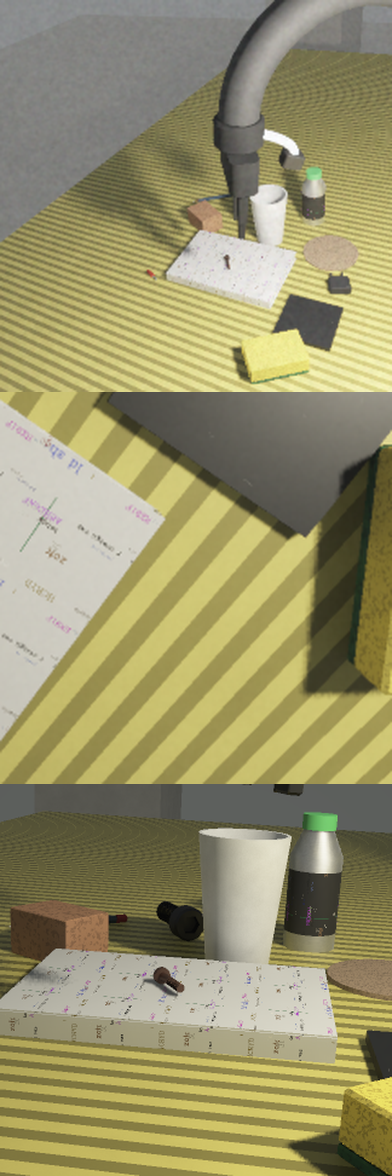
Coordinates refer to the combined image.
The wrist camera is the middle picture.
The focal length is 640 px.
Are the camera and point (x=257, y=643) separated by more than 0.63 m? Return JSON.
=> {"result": false}
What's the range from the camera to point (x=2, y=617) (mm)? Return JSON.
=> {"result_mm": 243}
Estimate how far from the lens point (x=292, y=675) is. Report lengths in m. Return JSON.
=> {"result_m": 0.294}
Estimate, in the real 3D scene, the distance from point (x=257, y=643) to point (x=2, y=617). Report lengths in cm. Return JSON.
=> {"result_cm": 11.0}
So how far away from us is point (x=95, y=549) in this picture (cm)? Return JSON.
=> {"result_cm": 24.3}
